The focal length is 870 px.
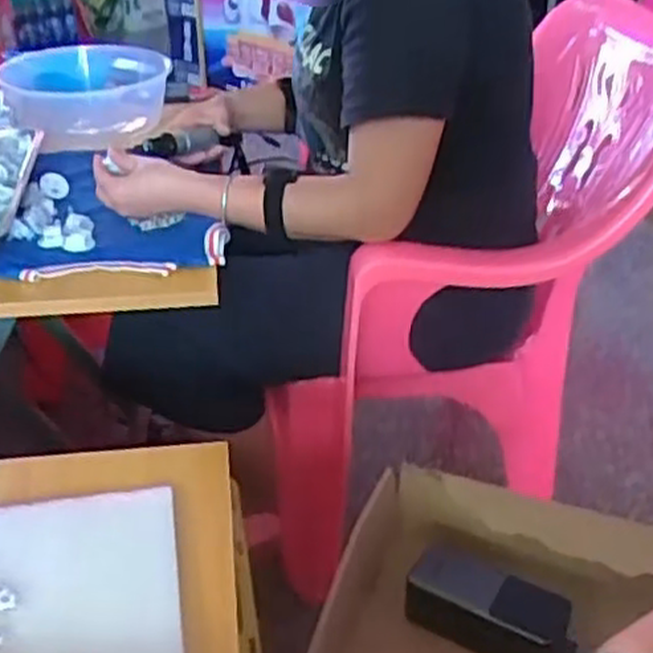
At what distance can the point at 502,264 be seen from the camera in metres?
0.959

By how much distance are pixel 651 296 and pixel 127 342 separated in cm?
130.4

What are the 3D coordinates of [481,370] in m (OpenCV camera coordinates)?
(0.203, 0.057, 1.136)

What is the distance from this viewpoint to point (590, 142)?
3.892 feet

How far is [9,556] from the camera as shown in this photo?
1.835 feet

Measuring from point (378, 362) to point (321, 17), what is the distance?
1.390 feet

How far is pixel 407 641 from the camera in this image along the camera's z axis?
84.1 centimetres

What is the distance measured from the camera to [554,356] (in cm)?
117.3

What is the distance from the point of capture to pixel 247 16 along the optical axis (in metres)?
2.211

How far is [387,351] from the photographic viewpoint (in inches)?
41.31

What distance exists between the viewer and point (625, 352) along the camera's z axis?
5.818ft

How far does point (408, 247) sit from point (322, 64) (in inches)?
8.93

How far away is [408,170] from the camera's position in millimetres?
946

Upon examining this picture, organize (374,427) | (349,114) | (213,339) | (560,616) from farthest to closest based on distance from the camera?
(374,427) > (213,339) > (349,114) > (560,616)

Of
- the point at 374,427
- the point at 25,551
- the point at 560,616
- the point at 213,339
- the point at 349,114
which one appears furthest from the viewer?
the point at 374,427

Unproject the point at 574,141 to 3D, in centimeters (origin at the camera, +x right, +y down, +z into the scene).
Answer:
(35.4, -26.5, 124.0)

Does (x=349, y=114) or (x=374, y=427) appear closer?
(x=349, y=114)

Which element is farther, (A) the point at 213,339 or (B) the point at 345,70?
(A) the point at 213,339

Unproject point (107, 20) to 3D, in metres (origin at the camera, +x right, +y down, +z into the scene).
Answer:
(-0.661, -0.926, 2.611)

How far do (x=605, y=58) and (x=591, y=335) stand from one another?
0.796 m

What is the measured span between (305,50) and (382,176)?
192 millimetres

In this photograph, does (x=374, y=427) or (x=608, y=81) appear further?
(x=374, y=427)

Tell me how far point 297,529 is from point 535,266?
0.459 meters
